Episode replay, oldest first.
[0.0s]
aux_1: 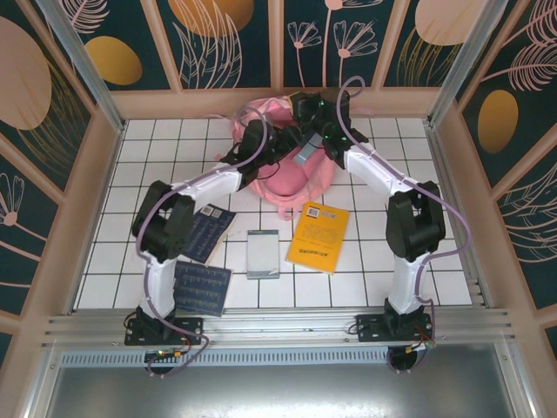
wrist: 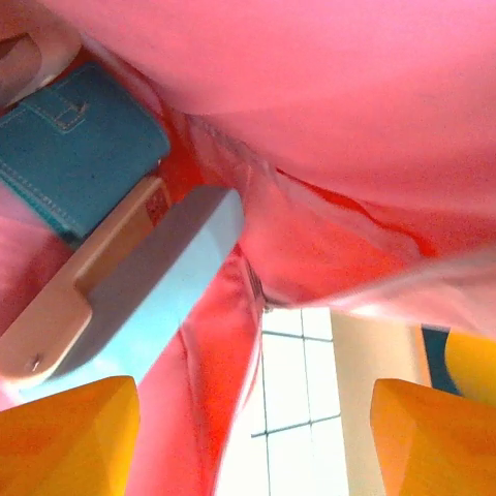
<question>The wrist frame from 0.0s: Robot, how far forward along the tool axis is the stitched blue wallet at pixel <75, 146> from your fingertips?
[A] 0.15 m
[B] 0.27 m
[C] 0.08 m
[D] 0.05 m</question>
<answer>[A]</answer>
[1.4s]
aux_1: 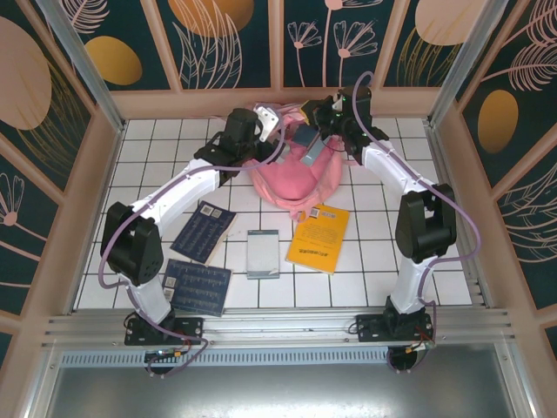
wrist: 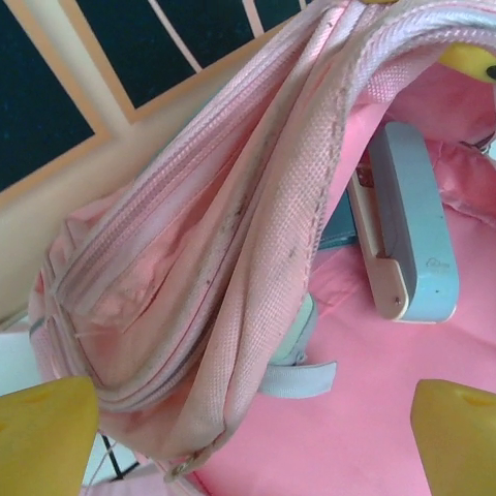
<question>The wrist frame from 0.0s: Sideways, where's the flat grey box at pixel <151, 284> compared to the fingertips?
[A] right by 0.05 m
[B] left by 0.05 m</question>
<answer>[B]</answer>
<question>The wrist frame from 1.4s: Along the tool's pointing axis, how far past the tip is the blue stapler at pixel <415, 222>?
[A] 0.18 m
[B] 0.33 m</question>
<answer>[A]</answer>
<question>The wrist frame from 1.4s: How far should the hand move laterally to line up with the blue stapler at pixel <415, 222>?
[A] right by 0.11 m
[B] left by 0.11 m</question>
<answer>[A]</answer>
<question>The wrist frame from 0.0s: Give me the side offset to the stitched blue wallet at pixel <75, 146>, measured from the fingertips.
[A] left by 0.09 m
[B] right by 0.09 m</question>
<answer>[A]</answer>
